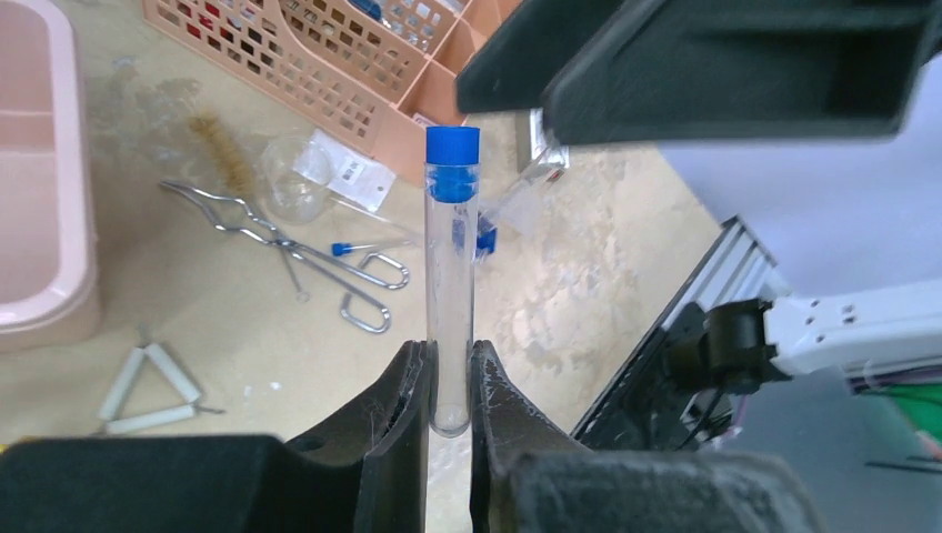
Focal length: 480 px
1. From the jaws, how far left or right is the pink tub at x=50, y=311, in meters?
left by 0.210 meters
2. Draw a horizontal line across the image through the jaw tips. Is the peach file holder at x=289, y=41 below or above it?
above
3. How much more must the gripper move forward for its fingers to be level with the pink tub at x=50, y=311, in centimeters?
around 6.6 centimeters
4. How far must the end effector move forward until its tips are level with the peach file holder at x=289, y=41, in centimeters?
around 35.6 centimeters
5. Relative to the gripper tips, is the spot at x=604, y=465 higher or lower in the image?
lower
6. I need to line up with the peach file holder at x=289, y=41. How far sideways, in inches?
left by 6.3 inches
